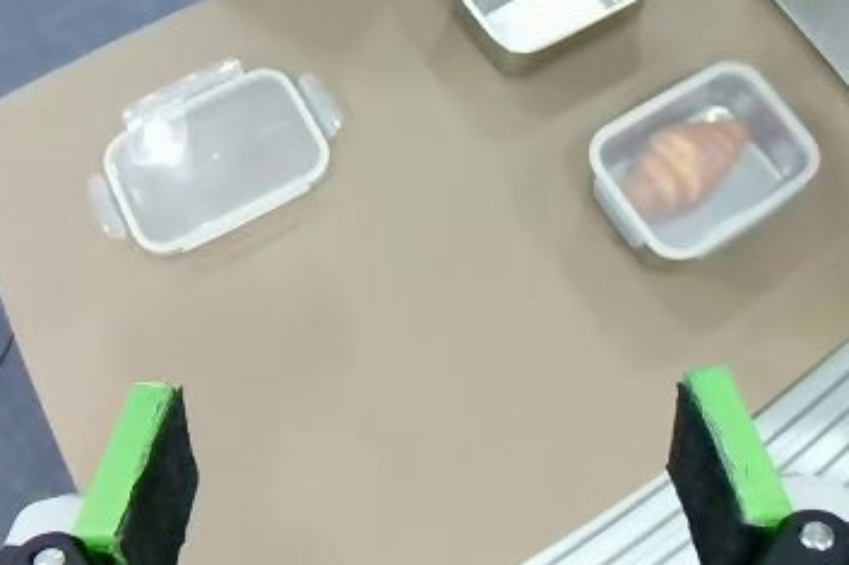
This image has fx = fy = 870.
The estimated length of the lid at x=222, y=145 is 0.234 m.
